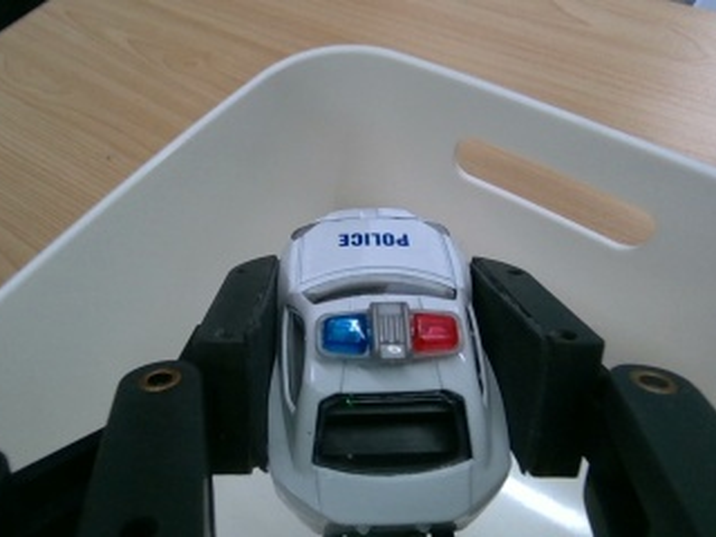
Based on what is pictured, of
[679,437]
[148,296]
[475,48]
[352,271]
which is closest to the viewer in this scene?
[679,437]

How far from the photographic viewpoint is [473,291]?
0.10 meters

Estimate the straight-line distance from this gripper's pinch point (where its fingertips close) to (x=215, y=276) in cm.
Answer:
9.9

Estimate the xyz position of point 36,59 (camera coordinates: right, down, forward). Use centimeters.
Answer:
(-22.9, -14.9, 33.1)

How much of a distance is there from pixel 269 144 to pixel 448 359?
126 mm

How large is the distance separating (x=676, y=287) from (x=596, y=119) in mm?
147

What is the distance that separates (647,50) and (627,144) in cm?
21.2

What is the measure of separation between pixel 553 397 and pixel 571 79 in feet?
0.90

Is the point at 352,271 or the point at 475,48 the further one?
the point at 475,48

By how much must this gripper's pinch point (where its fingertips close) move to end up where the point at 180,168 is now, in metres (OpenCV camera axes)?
(-0.061, -0.041, 0.042)

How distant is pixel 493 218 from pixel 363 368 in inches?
5.07

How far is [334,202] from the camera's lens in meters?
0.23

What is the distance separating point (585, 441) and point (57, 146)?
1.047 ft

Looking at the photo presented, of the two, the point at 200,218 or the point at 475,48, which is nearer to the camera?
the point at 200,218

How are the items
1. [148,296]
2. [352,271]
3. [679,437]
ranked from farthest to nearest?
[148,296] → [352,271] → [679,437]

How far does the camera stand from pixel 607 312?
190 mm

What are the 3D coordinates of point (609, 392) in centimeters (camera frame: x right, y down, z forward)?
(3.6, 1.8, 7.1)

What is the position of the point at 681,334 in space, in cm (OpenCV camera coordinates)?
(11.3, 2.3, 17.5)

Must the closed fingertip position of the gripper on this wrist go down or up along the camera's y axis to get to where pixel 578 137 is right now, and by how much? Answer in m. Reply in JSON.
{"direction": "up", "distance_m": 0.049}

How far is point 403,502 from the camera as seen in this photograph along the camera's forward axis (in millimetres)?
73

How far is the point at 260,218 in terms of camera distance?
197mm

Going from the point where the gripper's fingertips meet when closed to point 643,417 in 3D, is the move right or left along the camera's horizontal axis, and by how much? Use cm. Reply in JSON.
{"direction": "right", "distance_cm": 3.3}

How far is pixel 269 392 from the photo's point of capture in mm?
86

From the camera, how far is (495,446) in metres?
0.08

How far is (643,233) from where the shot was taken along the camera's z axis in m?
0.24

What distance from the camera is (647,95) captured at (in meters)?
0.29

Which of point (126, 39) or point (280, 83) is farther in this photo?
point (126, 39)
